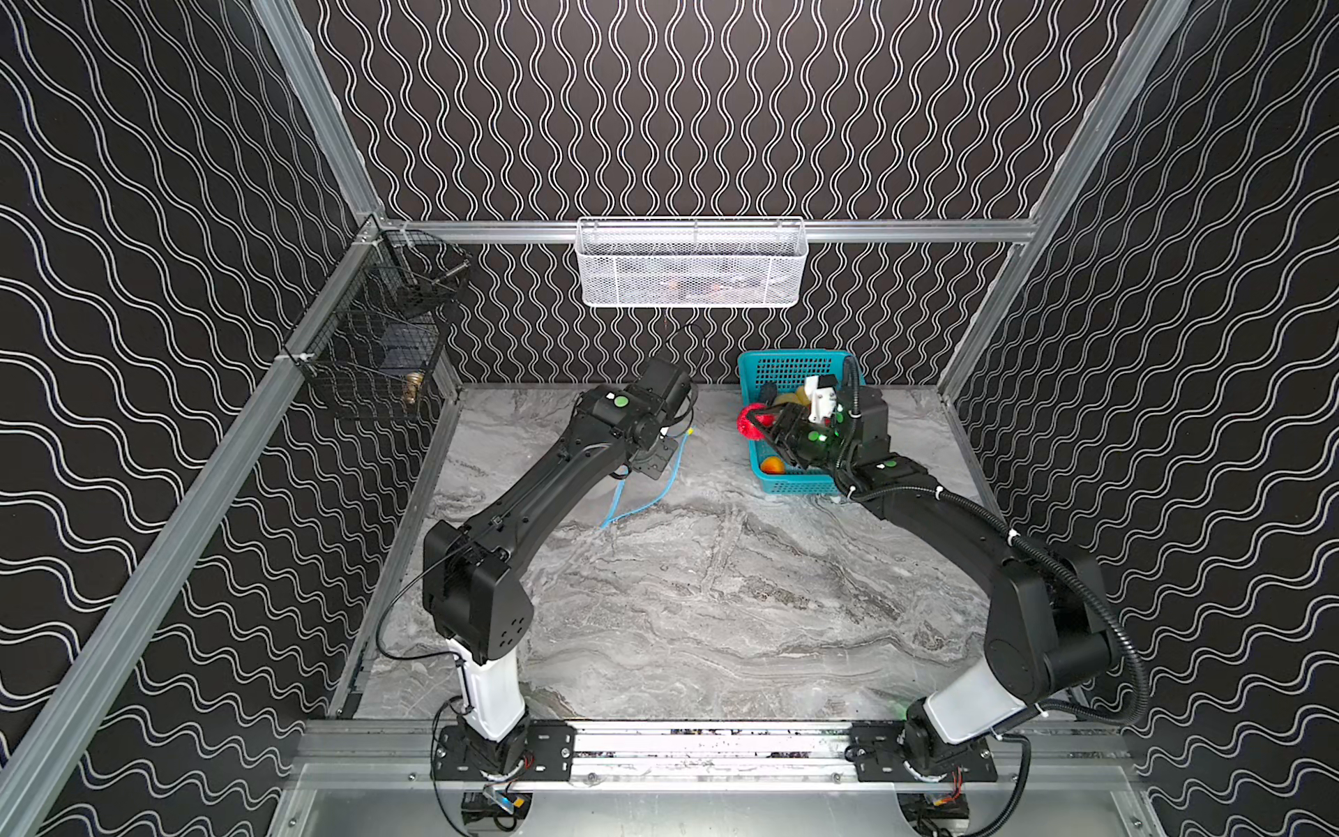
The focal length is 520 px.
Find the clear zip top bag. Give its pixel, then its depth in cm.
(639, 491), 106.1 cm
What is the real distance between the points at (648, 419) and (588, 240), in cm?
51.1
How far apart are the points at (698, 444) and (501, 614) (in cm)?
70.2
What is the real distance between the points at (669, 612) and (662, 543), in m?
0.133
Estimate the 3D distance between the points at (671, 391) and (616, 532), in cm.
42.2
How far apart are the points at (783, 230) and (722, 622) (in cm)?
69.3
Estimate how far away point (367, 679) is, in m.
0.832
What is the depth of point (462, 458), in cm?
110.4
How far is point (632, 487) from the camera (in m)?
1.068
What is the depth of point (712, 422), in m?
1.166
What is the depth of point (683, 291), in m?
0.910
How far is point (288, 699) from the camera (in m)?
0.744
